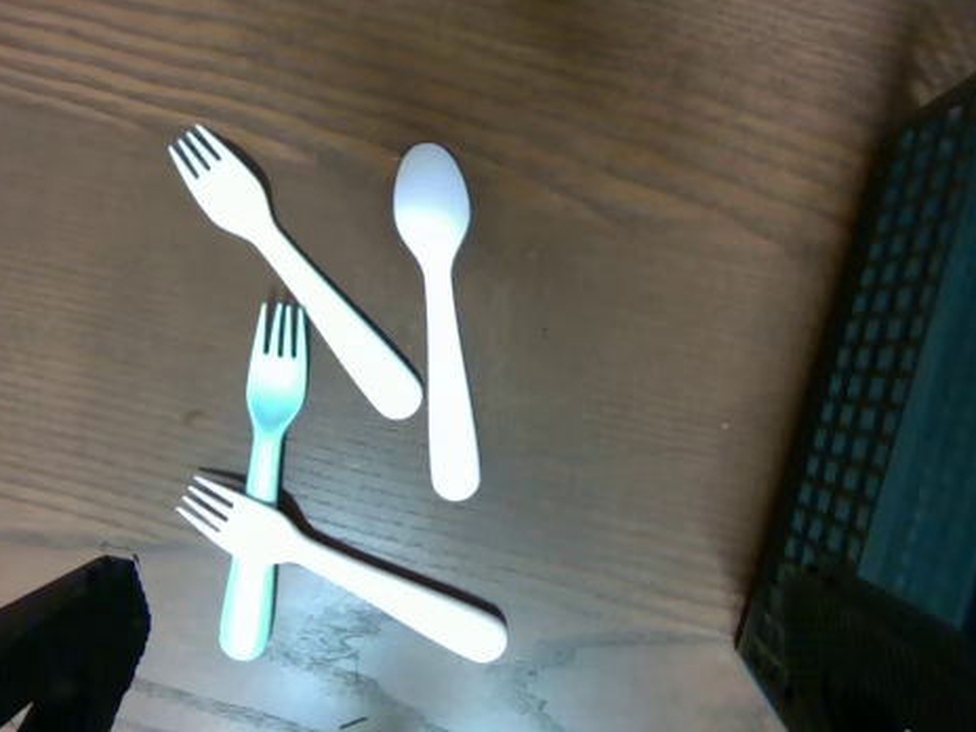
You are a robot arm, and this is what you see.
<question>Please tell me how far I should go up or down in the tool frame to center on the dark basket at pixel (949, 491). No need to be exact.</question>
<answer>The TCP, moving up or down in the tool frame to center on the dark basket at pixel (949, 491), needs to go 13 cm down.</answer>
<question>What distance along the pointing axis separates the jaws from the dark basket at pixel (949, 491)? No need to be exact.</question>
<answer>19 cm more.</answer>
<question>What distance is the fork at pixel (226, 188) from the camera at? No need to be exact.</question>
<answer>Roughly 30 cm from the viewpoint.</answer>
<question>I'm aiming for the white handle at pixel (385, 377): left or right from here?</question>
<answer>Left, no doubt.</answer>
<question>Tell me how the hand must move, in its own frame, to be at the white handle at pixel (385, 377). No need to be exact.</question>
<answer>Shift 3 cm left, 7 cm down and 20 cm forward.</answer>
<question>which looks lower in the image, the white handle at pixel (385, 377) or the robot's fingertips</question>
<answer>In the image, the robot's fingertips appear lower than the white handle at pixel (385, 377).</answer>
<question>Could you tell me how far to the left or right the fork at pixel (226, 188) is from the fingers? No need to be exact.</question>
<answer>For the fork at pixel (226, 188): 10 cm left.</answer>
